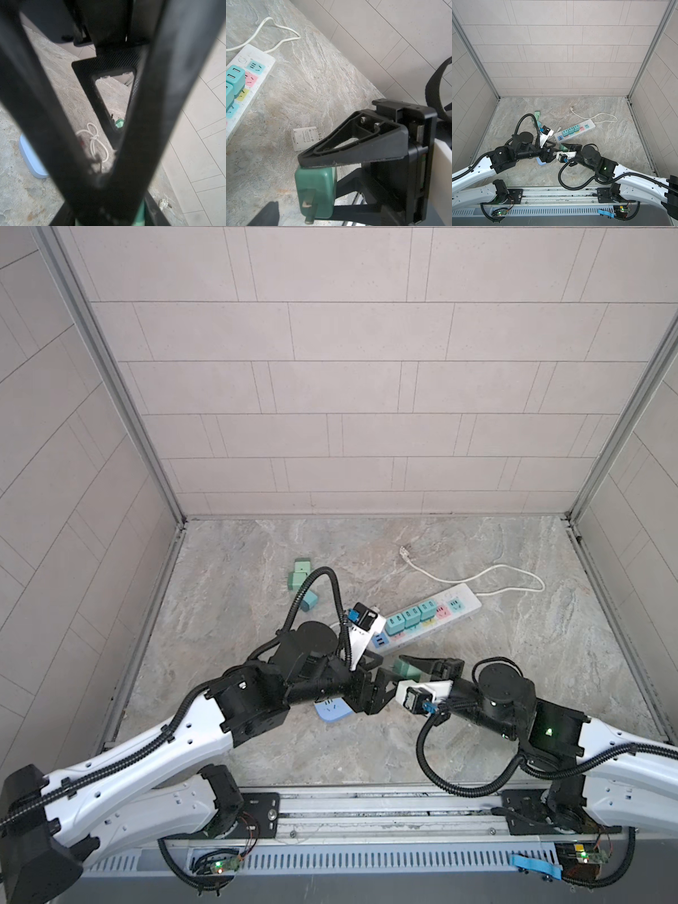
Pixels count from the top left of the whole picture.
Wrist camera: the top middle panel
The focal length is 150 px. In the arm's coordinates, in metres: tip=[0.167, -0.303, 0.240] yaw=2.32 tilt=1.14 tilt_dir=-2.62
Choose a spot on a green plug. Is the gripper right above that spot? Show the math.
Green plug: pixel (316, 188)
Where the gripper would land: (310, 212)
Gap right in the image: about 0.002 m
Gap up in the image: about 0.015 m
Image right, in the arm's axes = (cos(yaw), sin(yaw)) = (cos(2.32), sin(2.32)) = (-0.681, 0.732)
Image up, in the arm's axes = (-sin(yaw), cos(yaw)) = (-0.732, -0.681)
Move = gap right * image right + gap up * image up = 0.002 * (-0.681, 0.732) + 0.015 * (-0.732, -0.681) = (-0.012, -0.009) m
Goal = tip + move = (0.167, -0.303) + (-0.012, -0.009) = (0.155, -0.312) m
Length of the move = sqrt((-0.012)^2 + (-0.009)^2) = 0.015 m
Lined up (within 0.02 m)? 0.015 < 0.02, so yes
